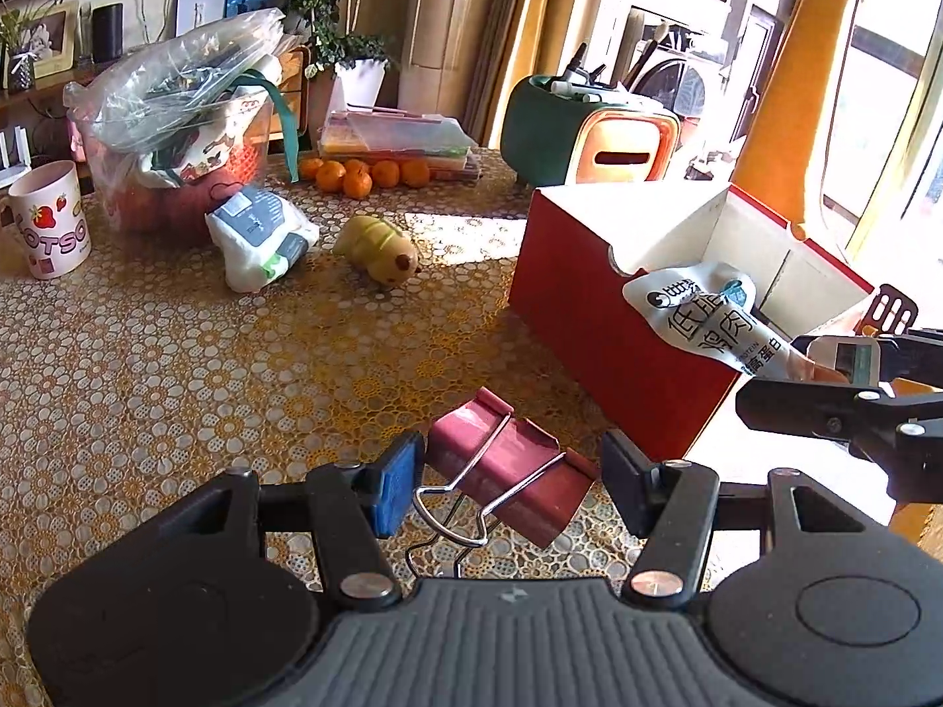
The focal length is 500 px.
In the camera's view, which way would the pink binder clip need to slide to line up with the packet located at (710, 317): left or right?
Right.

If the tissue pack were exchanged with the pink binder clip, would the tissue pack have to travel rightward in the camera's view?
Yes.

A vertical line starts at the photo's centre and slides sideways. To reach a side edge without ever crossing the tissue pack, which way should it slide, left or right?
Right.

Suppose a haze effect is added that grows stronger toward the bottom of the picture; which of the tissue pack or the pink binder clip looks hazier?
The pink binder clip.

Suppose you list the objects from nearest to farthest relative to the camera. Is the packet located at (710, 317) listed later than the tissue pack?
No.

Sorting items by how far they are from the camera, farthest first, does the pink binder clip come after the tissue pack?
Yes.

